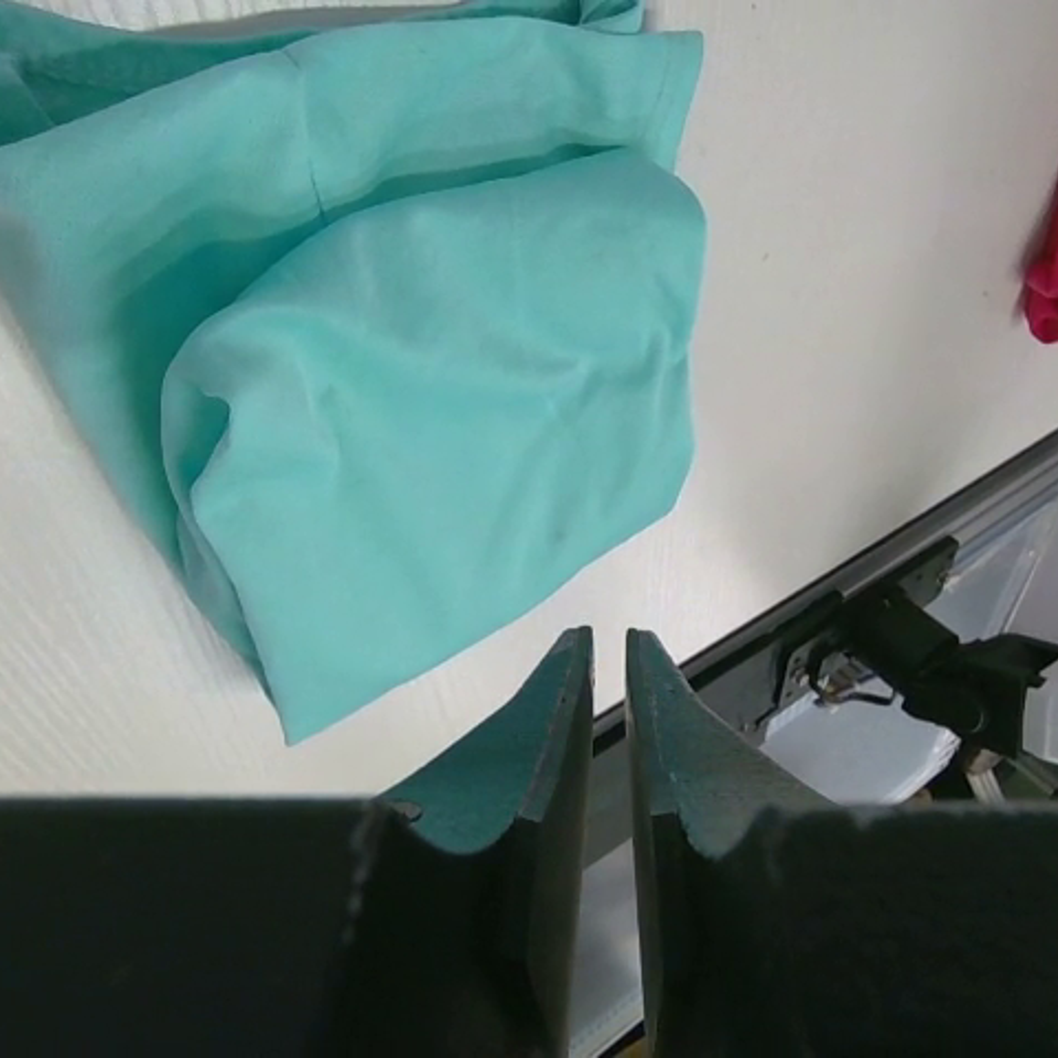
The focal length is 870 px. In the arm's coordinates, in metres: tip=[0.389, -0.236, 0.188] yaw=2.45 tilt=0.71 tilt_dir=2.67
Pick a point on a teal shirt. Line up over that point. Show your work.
Teal shirt: pixel (353, 285)
Going straight down, the gripper lands at: (300, 359)
Gap right in the picture ≈ 0.020 m
Gap up in the picture ≈ 0.012 m
Picture right, in the arm's axes = (cos(yaw), sin(yaw)) = (cos(2.45), sin(2.45)) = (-0.770, 0.638)
Picture up, in the arm's axes = (-sin(yaw), cos(yaw)) = (-0.638, -0.770)
Move = gap right · picture right + gap up · picture up = 0.020 · (-0.770, 0.638) + 0.012 · (-0.638, -0.770) = (-0.023, 0.004) m
Goal = tip + move = (0.389, -0.236) + (-0.023, 0.004) = (0.366, -0.232) m
Distance to move = √((-0.023)² + 0.004²) = 0.023 m
Already lined up (within 0.02 m)? 0.023 ≥ 0.02, so no
